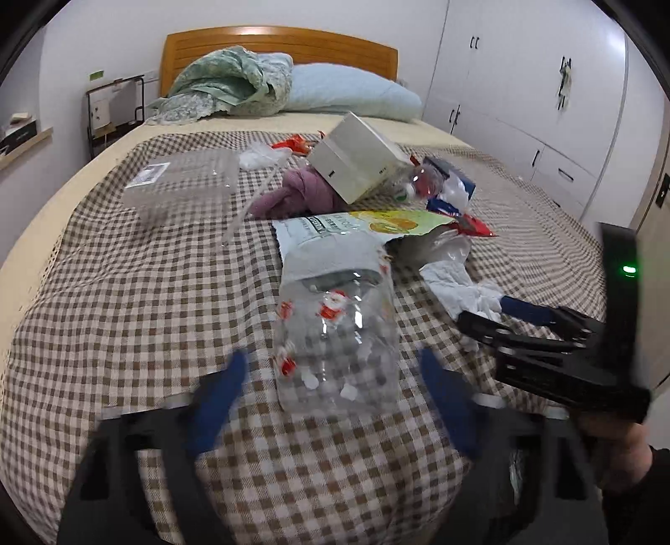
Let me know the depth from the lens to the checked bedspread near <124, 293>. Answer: 6.6 inches
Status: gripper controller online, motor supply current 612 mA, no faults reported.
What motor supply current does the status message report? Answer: The reported motor supply current is 612 mA.
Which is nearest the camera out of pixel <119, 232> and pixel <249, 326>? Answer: pixel <249, 326>
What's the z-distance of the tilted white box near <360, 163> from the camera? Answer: 8.9 inches
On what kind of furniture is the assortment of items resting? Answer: The items are resting on a bed.
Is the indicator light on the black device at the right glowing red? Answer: No, the indicator light is glowing green.
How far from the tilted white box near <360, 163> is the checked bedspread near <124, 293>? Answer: 9.5 inches
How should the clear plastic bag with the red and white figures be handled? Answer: Pinch gently and lift slowly.
